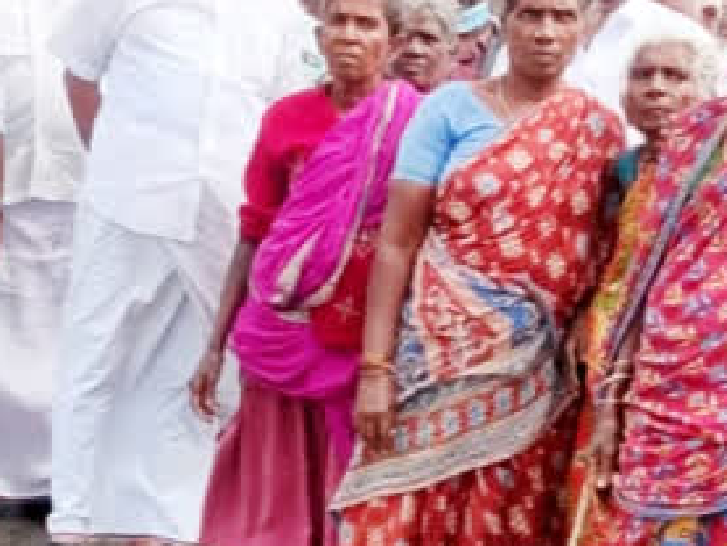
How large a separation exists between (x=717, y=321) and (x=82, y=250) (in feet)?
7.59

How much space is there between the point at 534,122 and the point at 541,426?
0.67 m

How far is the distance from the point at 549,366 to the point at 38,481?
8.36 ft

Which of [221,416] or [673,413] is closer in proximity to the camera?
[673,413]

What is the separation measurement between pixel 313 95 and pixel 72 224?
5.83 feet

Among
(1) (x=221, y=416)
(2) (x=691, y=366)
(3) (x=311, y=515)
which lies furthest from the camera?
(1) (x=221, y=416)

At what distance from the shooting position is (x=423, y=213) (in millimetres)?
4298

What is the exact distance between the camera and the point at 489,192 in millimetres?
4172

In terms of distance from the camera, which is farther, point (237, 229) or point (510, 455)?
point (237, 229)

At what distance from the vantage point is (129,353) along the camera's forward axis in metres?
5.49

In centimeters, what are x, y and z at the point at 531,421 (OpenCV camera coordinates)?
(36, 32, 418)

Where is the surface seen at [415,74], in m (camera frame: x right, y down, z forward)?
(0.14, -0.52, 4.92)

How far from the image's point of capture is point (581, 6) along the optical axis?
4.28 metres

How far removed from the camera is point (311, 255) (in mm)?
4589

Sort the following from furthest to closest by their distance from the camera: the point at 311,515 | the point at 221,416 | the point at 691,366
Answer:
the point at 221,416 > the point at 311,515 > the point at 691,366

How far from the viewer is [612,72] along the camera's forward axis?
544cm

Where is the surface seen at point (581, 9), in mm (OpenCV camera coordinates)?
(486, -593, 4272)

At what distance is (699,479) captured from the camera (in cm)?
369

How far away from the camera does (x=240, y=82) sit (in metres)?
5.44

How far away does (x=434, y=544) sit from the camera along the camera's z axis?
422cm

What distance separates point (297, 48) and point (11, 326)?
1.42 meters

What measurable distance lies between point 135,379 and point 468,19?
161cm

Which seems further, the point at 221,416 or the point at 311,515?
the point at 221,416
